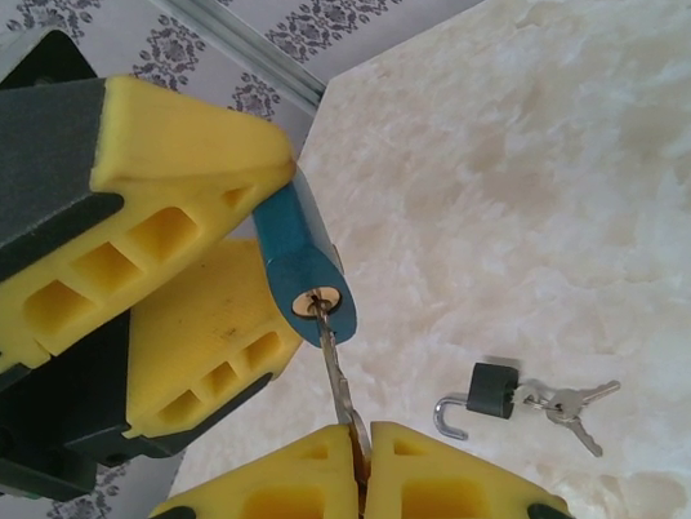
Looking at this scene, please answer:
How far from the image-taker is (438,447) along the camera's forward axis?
79 mm

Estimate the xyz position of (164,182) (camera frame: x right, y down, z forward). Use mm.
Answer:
(-31, -13, 88)

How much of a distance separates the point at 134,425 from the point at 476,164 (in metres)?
0.373

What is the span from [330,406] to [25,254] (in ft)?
1.292

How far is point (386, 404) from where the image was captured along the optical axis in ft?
1.314

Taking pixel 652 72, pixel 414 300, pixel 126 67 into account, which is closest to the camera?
pixel 652 72

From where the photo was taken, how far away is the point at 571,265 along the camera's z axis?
325 millimetres

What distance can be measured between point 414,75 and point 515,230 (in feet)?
0.925

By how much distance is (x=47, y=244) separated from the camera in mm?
82

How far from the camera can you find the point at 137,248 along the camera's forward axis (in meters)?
0.093

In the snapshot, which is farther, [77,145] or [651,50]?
[651,50]

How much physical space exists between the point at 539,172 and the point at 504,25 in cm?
19.4

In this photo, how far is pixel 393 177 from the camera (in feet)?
1.722

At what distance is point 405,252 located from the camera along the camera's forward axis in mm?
459

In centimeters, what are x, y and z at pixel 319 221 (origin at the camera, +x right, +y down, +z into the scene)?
(-0.6, -0.8, 11.0)

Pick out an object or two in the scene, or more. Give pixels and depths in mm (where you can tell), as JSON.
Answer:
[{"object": "thin metal key", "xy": [338, 377]}, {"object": "small black padlock", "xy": [493, 390], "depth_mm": 317}, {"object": "blue padlock", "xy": [301, 258], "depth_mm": 97}]

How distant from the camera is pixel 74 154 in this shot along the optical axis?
89mm

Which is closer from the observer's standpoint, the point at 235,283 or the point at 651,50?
the point at 235,283
